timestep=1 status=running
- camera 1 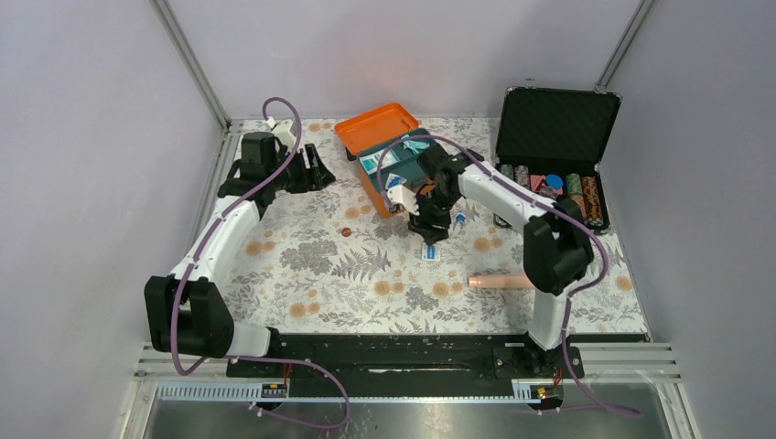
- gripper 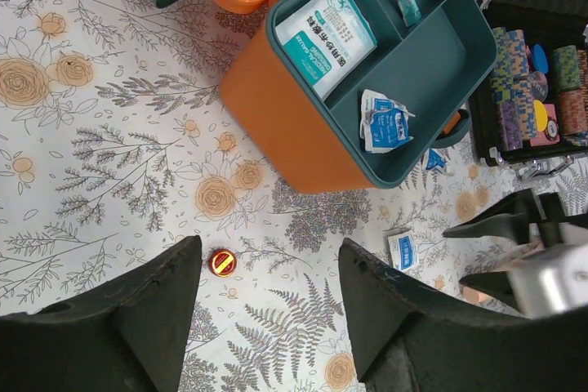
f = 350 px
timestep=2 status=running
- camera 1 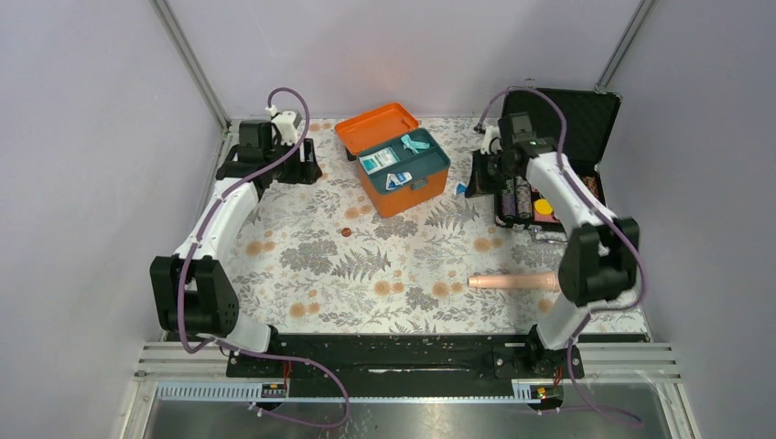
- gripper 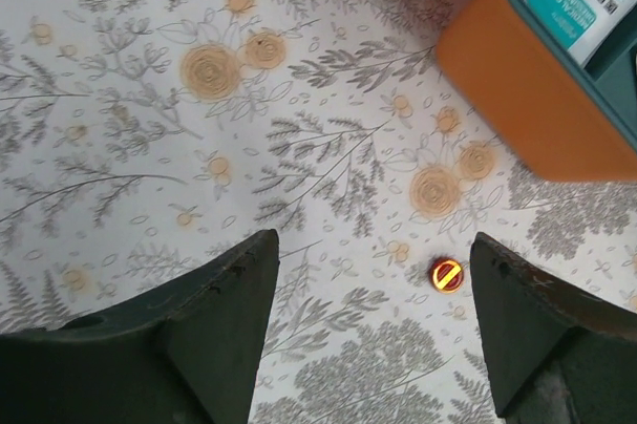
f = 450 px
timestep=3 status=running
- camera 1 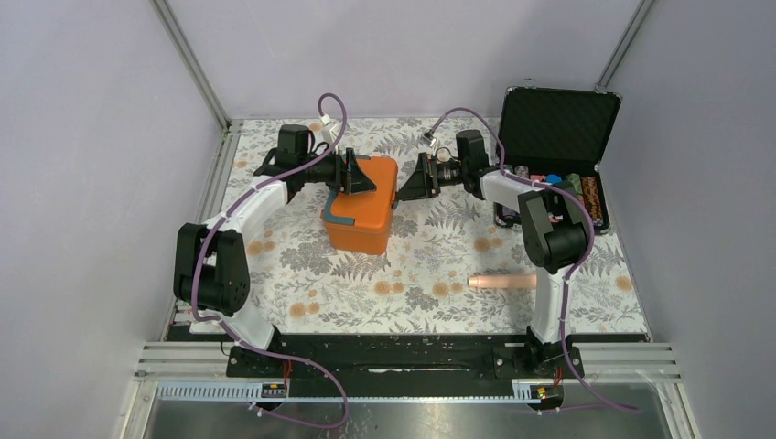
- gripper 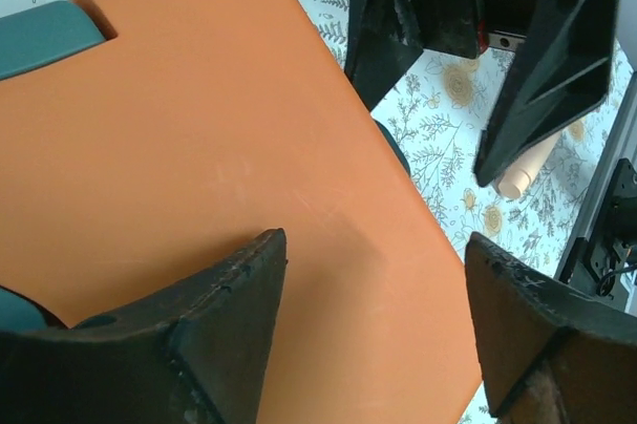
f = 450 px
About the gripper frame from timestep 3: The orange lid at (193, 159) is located 0.06 m from the end effector's fingertips.
